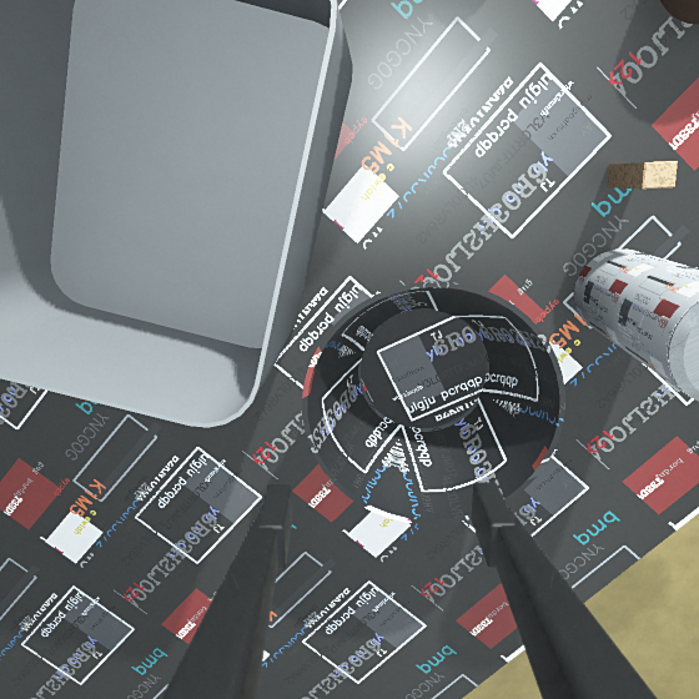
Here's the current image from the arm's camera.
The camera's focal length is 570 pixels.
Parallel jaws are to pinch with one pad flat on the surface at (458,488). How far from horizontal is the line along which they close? 20°
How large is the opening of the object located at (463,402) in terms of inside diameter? 13.8 cm
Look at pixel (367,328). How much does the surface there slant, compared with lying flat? 64°
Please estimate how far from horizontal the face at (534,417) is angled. 70°
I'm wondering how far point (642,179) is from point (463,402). 17.1 cm
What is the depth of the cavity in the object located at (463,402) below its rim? 6.9 cm
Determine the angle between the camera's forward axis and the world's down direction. 17°
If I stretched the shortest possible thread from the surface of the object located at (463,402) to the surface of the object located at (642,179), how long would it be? 9.0 cm
